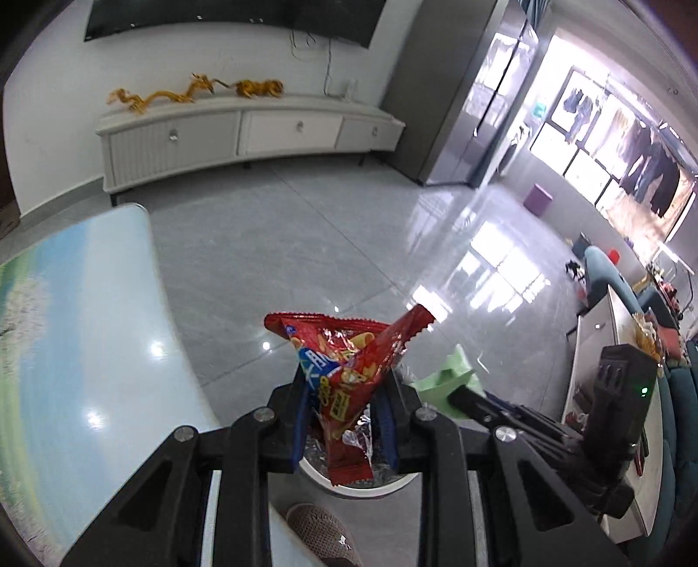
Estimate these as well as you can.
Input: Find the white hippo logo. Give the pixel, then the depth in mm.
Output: white hippo logo not found
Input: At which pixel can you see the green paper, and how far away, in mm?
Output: (444, 377), 198 mm
